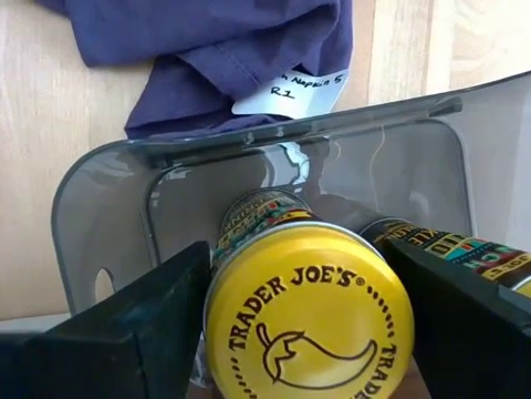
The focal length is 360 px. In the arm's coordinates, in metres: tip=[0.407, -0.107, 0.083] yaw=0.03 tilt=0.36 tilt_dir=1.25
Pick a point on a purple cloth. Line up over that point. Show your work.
Purple cloth: at (227, 43)
Going straight down, the gripper lands at: (290, 259)
Offset right in the picture ~ -0.018 m
Offset up in the picture ~ 0.084 m
Picture right, in the arm's axes = (cos(yaw), sin(yaw)) = (cos(0.03), sin(0.03)) = (1.000, 0.030)
Picture up, in the arm's axes = (-sin(yaw), cos(yaw)) = (-0.030, 1.000)
Move = offset right * picture right + offset up * picture up = -0.018 * (1.000, 0.030) + 0.084 * (-0.030, 1.000) = (-0.021, 0.083) m
Goal = tip + move = (0.407, -0.107) + (-0.021, 0.083) = (0.386, -0.024) m
Distance to move = sqrt((-0.021)**2 + 0.083**2) = 0.086 m
Lined up before the move (within 0.02 m)? 0.086 >= 0.02, so no
